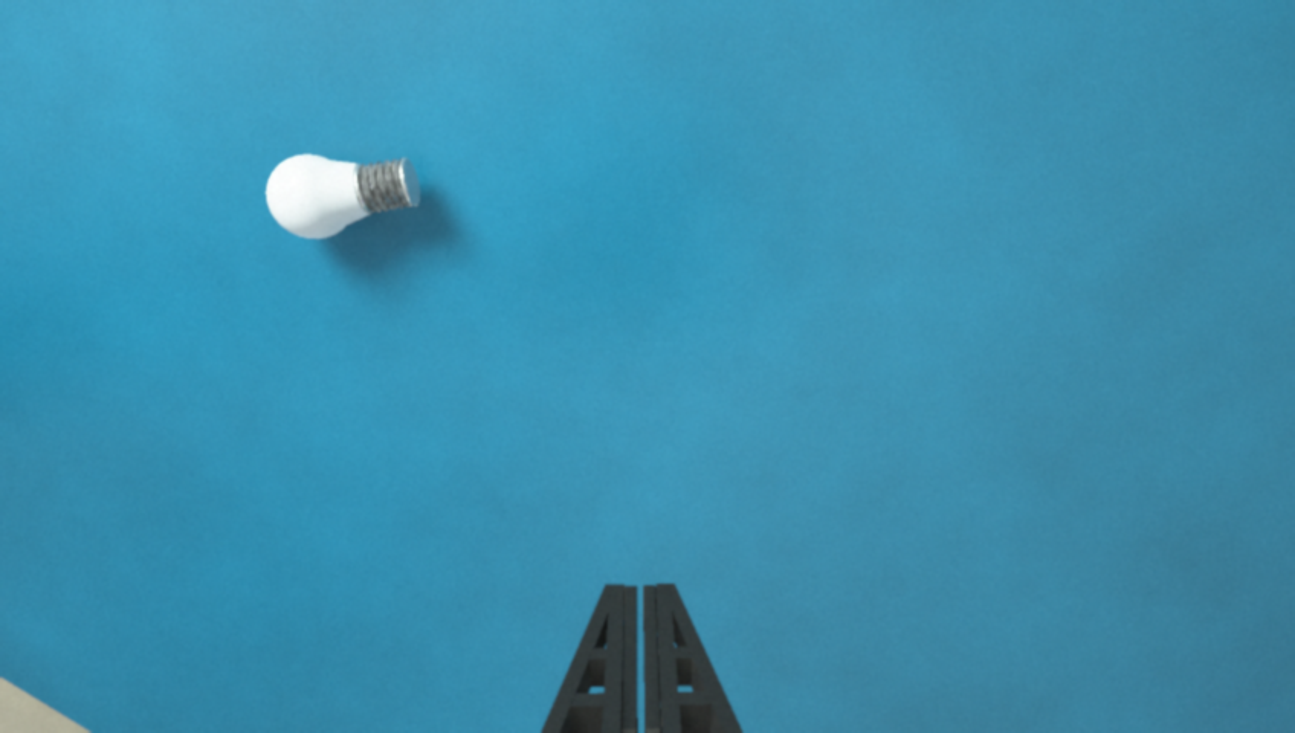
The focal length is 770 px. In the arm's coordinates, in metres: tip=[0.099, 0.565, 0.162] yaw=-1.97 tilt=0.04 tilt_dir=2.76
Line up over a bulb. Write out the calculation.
Bulb: at (338, 193)
Spot straight below the gripper: (638, 393)
Error right in the image ≈ -0.069 m
Error up in the image ≈ 0.059 m
Image right, in the arm's axes = (cos(yaw), sin(yaw)) = (cos(-1.97), sin(-1.97)) = (-0.389, -0.921)
Image up, in the arm's axes = (-sin(yaw), cos(yaw)) = (0.921, -0.389)
Move = error right × image right + error up × image up = -0.069 × (-0.389, -0.921) + 0.059 × (0.921, -0.389) = (0.081, 0.041) m
Target = tip + move = (0.099, 0.565) + (0.081, 0.041) = (0.180, 0.606) m
Distance to move = √(0.081² + 0.041²) = 0.091 m
Lined up before moving (within 0.02 m)? 0.091 ≥ 0.02, so no
